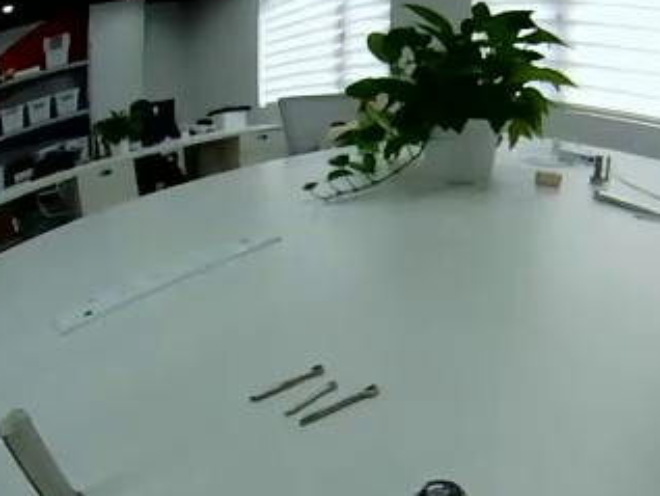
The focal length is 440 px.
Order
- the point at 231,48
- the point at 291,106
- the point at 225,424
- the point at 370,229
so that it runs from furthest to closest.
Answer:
the point at 231,48
the point at 291,106
the point at 370,229
the point at 225,424

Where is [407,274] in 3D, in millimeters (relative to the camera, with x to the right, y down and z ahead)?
(74, 26, 415)

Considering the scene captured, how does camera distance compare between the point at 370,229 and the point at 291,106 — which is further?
the point at 291,106

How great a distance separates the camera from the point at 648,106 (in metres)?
1.772

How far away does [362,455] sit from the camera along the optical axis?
20.6 centimetres

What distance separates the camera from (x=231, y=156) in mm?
3324

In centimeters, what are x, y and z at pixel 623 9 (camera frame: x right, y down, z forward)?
(142.4, -138.3, 172.3)

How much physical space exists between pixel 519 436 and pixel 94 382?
29.9cm

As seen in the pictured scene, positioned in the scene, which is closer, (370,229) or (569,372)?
(569,372)

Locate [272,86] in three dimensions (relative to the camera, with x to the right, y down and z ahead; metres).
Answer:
(-0.615, -1.593, 4.129)

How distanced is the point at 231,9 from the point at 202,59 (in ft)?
2.723

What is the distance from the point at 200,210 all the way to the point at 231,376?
20.68 inches

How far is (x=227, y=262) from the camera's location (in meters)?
0.497

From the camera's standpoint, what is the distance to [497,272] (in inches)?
16.08

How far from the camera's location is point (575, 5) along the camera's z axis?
1.916 m

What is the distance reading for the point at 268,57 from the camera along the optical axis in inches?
160.98

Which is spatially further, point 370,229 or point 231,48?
point 231,48

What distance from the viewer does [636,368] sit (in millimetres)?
240

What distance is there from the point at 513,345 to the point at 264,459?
18.7 cm

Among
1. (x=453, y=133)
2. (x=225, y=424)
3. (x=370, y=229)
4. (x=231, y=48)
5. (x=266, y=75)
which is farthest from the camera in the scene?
(x=231, y=48)

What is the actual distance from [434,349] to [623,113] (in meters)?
2.296

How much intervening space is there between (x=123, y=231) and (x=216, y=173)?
295.7 cm

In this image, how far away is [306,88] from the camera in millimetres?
3779
